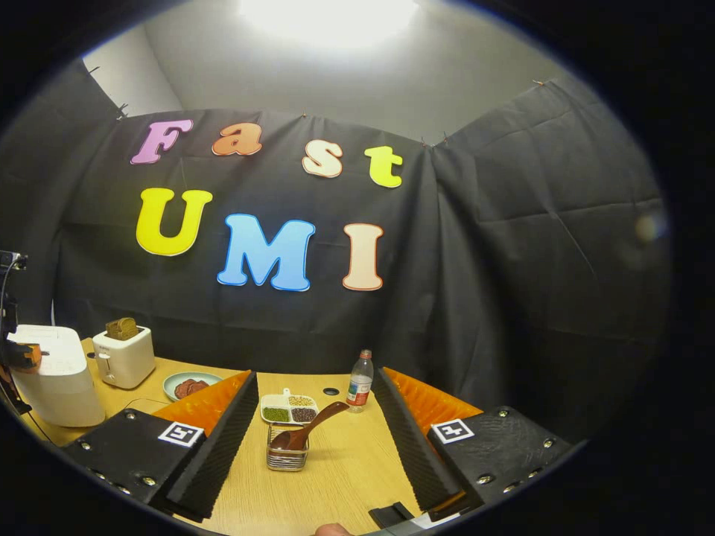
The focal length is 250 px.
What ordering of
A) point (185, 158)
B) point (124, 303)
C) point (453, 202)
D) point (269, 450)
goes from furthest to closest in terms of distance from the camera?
point (453, 202), point (185, 158), point (124, 303), point (269, 450)

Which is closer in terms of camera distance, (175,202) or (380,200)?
(175,202)

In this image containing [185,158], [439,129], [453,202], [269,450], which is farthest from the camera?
[439,129]

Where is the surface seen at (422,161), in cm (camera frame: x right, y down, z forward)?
(38.2, -65.2, 117.1)

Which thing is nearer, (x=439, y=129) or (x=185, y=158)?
(x=185, y=158)

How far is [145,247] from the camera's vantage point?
0.645 meters

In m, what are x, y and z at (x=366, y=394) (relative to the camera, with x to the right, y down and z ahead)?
(0.040, 0.381, 0.563)

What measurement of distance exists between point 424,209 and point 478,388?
87.8 centimetres

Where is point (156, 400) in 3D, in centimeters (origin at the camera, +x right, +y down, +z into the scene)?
(-49.2, 39.7, 35.6)

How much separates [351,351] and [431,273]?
49.9 centimetres

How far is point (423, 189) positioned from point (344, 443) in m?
1.176

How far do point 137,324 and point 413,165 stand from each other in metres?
1.542

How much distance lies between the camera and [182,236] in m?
0.717

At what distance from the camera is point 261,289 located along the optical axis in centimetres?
82.2

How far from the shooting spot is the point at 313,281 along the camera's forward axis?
899 mm

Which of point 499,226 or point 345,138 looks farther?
point 345,138

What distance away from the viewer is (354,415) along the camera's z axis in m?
0.544

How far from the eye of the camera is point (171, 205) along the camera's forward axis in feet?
2.305

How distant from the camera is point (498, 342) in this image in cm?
67.1

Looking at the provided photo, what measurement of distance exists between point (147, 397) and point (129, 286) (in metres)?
0.527

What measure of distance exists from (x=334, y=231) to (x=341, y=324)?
425 millimetres

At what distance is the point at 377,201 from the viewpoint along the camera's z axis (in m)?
1.044

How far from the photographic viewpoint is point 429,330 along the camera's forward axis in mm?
928
